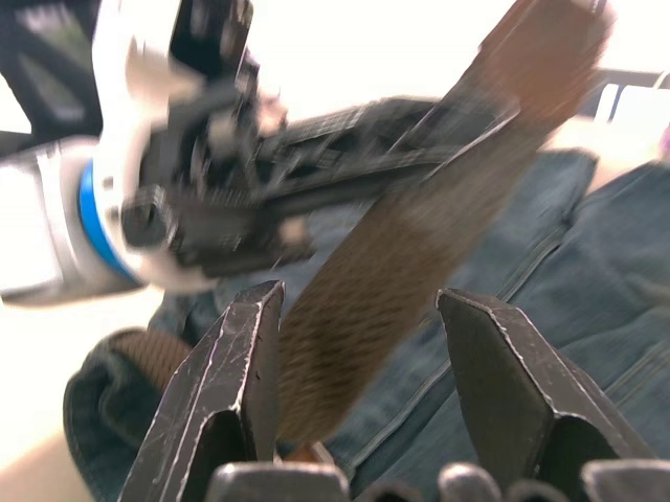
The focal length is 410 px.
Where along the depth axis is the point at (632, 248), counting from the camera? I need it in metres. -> That's 0.305m.
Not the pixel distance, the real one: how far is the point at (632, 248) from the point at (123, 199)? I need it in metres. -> Estimated: 0.342m.
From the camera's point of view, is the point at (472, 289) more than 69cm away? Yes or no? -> no
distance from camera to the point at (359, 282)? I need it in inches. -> 5.2in or so.
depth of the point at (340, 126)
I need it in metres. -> Maybe 0.117m.
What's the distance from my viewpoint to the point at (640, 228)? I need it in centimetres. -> Somewhere near 32.2cm.
